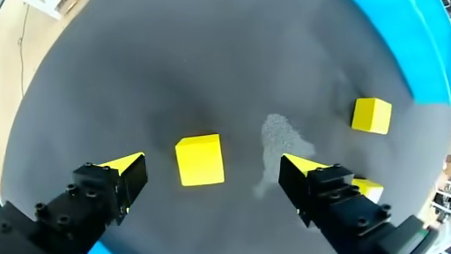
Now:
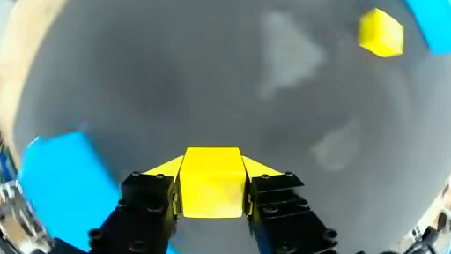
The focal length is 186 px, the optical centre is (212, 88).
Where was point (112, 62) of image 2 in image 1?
[98, 164]
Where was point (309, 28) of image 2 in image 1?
[300, 126]
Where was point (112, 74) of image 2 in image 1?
hidden
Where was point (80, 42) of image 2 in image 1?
[58, 135]
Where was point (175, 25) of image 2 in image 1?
[161, 134]
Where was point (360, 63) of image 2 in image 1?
[346, 145]
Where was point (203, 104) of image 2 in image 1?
[200, 206]
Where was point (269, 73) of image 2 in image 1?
[261, 176]
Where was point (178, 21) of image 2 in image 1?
[163, 130]
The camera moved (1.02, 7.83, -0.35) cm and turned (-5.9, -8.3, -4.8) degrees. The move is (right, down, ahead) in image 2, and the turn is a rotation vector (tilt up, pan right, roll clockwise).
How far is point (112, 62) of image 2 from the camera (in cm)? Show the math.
Same point in image 1: (98, 164)
Lens distortion: too large to triangulate
Estimated depth ≈ 17.4 cm
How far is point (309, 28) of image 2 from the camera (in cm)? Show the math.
Same point in image 1: (300, 126)
Lens distortion: too large to triangulate
Estimated depth ≈ 14.2 cm
